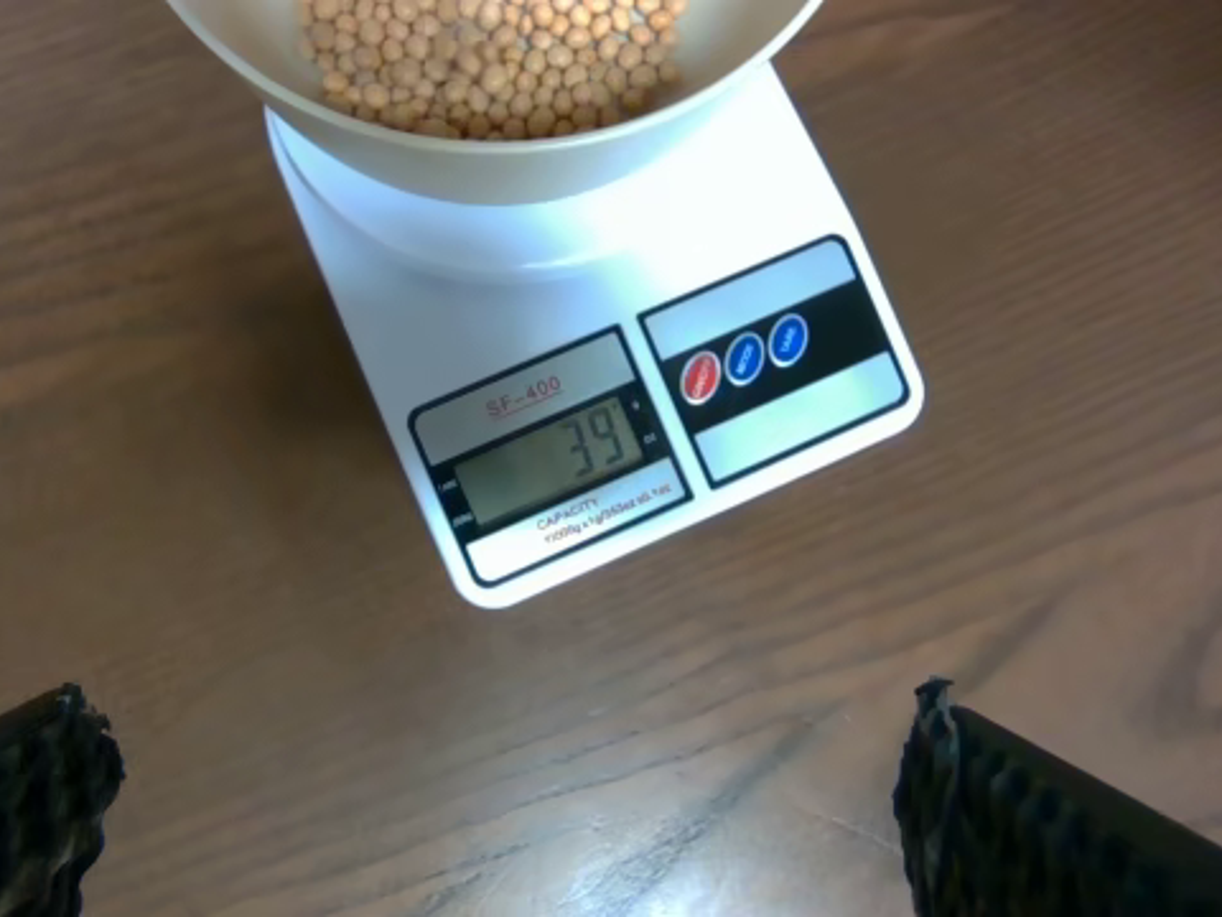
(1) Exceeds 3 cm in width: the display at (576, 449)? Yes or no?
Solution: no
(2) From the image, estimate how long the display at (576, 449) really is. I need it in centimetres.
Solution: 5.1
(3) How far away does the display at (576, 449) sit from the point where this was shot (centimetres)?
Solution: 24.1
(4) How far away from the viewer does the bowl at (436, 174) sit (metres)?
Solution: 0.179
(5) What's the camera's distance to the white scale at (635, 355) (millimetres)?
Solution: 243
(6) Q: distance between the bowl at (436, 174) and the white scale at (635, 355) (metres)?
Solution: 0.088
